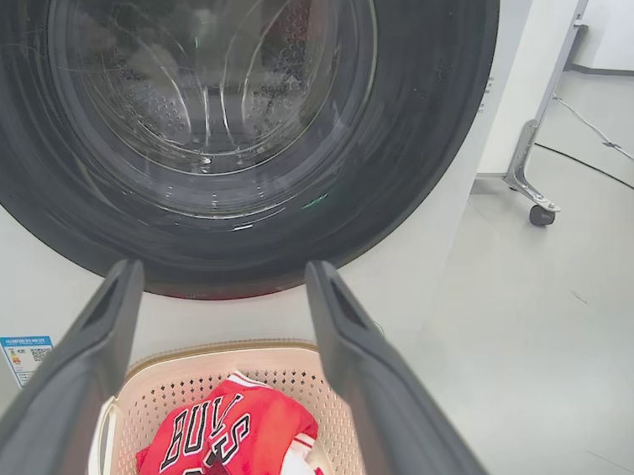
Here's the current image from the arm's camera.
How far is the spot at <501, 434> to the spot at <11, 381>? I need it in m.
0.701 meters
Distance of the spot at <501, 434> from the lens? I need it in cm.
63.2 centimeters
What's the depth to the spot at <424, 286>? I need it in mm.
568 millimeters
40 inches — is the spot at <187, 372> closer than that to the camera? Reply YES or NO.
YES
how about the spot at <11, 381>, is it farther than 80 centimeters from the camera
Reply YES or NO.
NO
